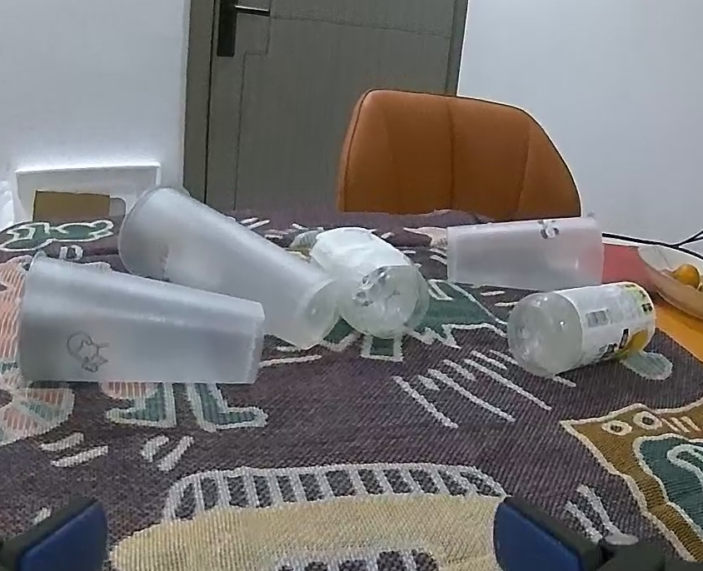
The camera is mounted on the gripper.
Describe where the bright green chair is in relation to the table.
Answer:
The chair is orange-brown rather than bright green, and it is at the far side of the table.
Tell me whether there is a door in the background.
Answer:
Yes, there is.
Camera-to-orange chair at x=460, y=155 range? I need it in m.
Answer:
Its depth is about 1.080 m.
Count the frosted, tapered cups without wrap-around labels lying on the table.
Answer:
There are three frosted, tapered cups lying on the table.
